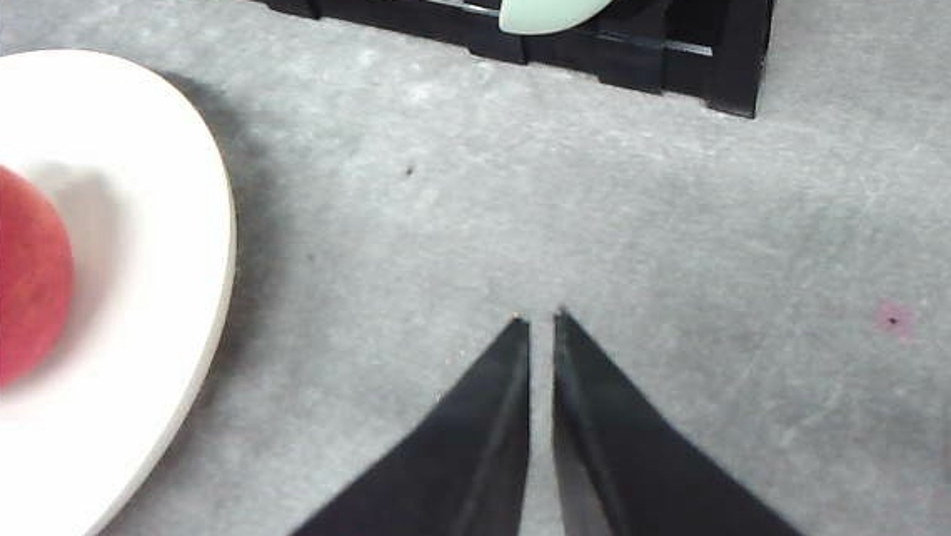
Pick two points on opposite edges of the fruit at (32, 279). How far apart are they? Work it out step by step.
True span ~ 5.6 cm
Endpoints: (32, 186), (32, 368)
Span in the image = 368 - 186 = 182 px
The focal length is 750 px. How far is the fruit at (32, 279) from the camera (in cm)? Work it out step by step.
Distance = focal length * true span / span in the image = 750 * 5.6 / 182 = 23.1 cm
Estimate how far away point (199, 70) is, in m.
0.30
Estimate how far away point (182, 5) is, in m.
0.32
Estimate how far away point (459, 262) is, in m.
0.24
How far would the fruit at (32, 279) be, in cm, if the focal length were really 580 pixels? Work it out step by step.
Distance = focal length * true span / span in the image = 580 * 5.6 / 182 = 17.8 cm
